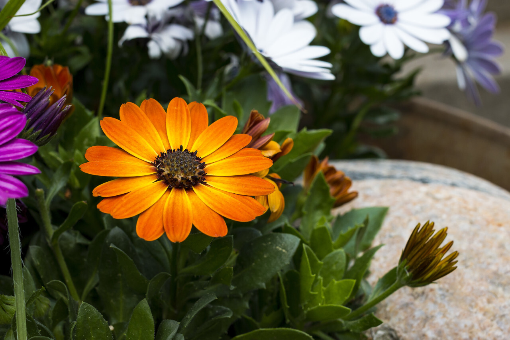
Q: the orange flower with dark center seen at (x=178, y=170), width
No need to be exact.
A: Best guess: 6cm.
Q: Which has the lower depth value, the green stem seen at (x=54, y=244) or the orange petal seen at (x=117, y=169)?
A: That's the orange petal.
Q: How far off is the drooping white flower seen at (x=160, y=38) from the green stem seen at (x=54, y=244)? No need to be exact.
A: ~12cm
